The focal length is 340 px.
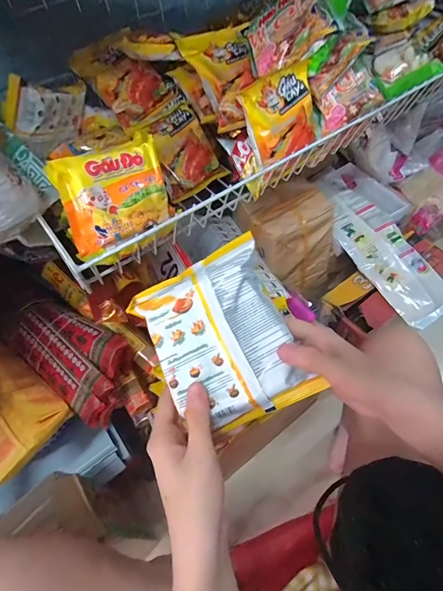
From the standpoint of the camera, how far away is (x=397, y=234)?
717mm

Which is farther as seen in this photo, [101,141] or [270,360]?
[101,141]

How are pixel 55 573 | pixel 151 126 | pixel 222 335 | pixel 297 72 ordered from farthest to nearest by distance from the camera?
pixel 151 126 → pixel 297 72 → pixel 55 573 → pixel 222 335

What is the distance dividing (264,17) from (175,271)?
16.27 inches

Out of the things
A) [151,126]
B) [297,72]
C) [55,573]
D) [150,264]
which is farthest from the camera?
[150,264]

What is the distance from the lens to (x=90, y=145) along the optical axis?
1.612 ft

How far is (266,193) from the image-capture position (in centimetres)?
67.9

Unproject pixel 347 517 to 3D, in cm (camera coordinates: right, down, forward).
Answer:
(13.2, 23.4, 35.6)

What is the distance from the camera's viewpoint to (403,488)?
0.35 m

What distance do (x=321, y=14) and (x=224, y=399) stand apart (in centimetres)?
50.6

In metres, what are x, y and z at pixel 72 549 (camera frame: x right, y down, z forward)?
(-0.201, 0.343, 0.457)

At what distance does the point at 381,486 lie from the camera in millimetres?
358

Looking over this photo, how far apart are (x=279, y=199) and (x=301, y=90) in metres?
0.21

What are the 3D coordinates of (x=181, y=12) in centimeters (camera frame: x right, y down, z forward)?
(-8.0, -56.9, 68.3)

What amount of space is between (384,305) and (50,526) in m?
0.68

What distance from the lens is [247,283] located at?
295 mm

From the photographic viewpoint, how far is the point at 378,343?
0.55 metres

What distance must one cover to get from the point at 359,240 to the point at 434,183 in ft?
1.25

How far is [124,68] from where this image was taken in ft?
1.85

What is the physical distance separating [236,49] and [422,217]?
25.63 inches

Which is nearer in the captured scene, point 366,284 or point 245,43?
point 245,43

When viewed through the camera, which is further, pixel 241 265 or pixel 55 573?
pixel 55 573

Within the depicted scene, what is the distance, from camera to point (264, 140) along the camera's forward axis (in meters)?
0.51
